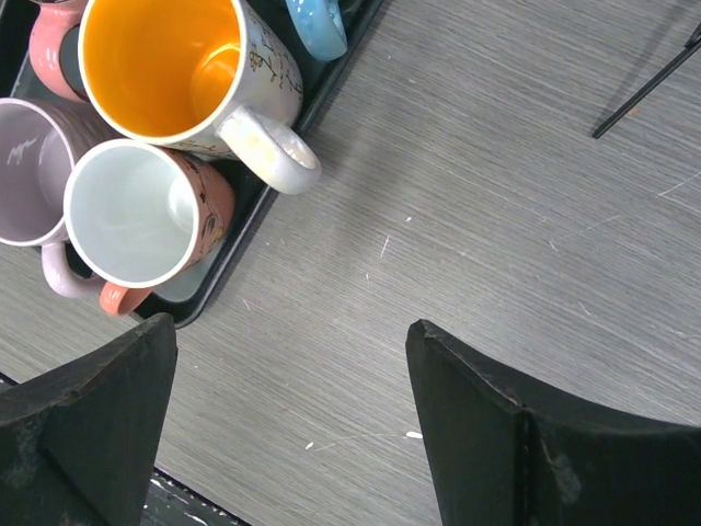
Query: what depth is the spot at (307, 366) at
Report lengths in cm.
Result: 36.4cm
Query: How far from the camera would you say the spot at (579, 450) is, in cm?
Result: 6.2cm
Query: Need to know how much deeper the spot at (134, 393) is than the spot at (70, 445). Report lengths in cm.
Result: 3.0cm
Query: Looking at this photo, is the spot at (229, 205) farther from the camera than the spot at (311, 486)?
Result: no
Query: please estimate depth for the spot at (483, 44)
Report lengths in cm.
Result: 31.2cm
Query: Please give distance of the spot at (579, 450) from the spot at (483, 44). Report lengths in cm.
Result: 30.3cm
